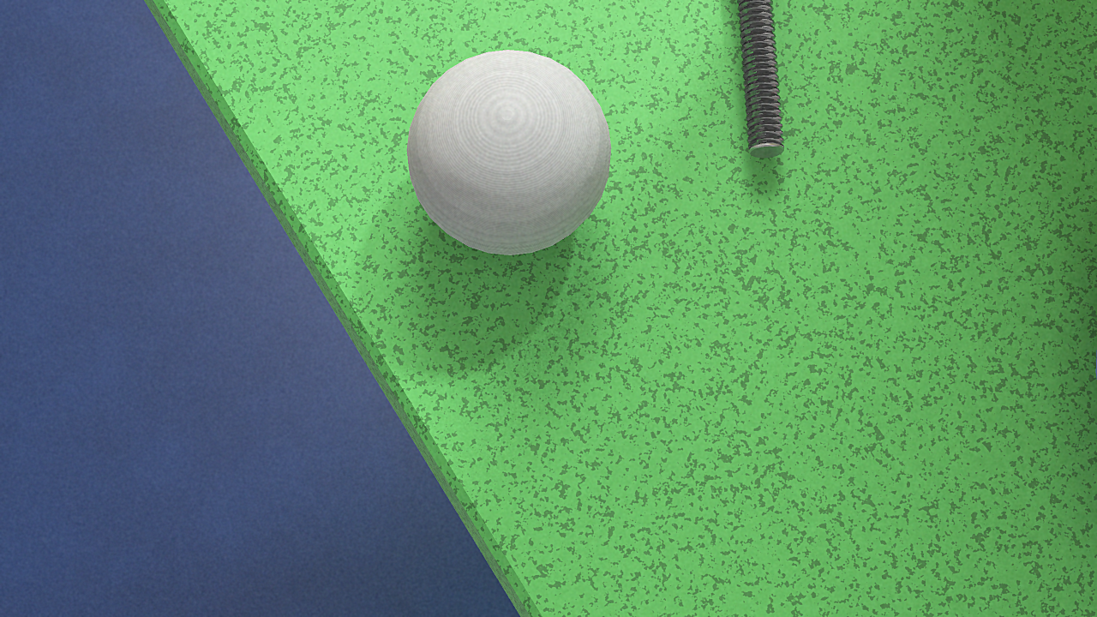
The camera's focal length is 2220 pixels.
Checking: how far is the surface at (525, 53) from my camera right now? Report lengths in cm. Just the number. 45.9
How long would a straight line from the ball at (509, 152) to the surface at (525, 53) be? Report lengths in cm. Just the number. 2.6
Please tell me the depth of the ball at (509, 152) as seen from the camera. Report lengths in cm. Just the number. 44.4
